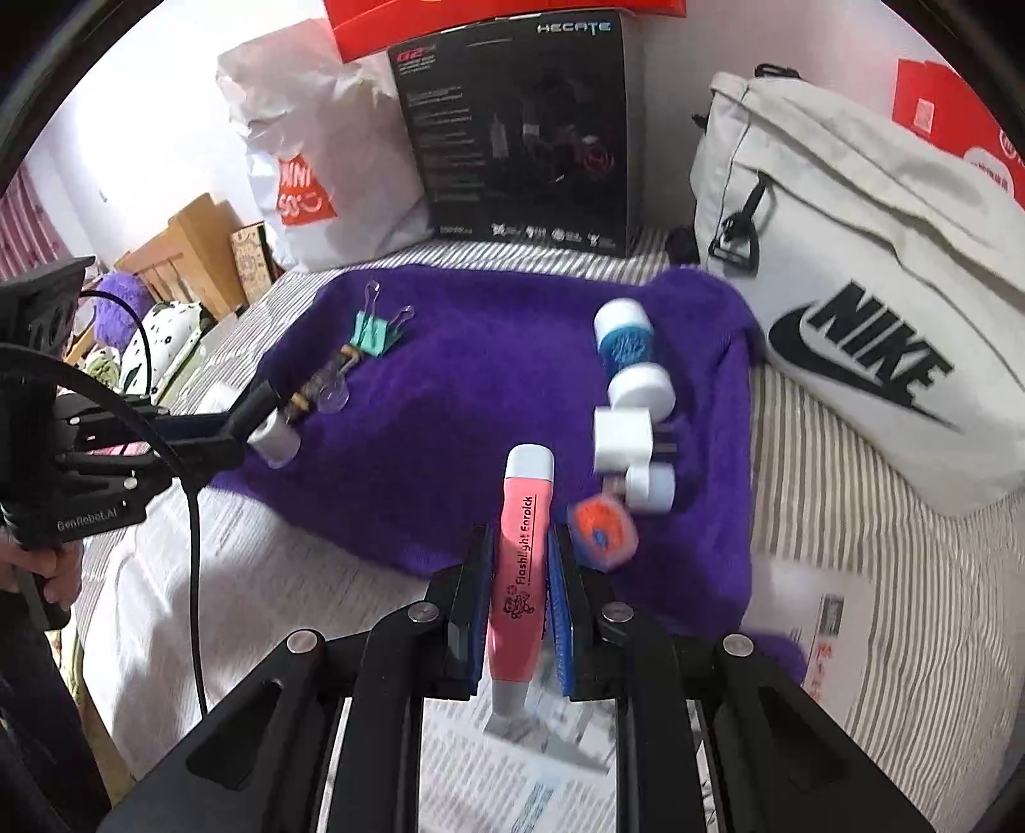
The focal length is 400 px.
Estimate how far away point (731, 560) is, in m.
0.139
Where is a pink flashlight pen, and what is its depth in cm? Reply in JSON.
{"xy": [517, 588], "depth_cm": 11.1}
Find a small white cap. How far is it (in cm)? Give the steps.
Pixel: (639, 386)
Opposite edges: (637, 408), (653, 363)
Span in pixels = sqrt((653 - 637)**2 + (408 - 363)**2) = 48 px
Actual span ~ 2.5 cm
Depth = focal length * actual span / span in pixels = 400 * 2.5 / 48 = 20.8 cm
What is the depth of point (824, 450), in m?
0.197
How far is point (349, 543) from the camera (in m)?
0.200
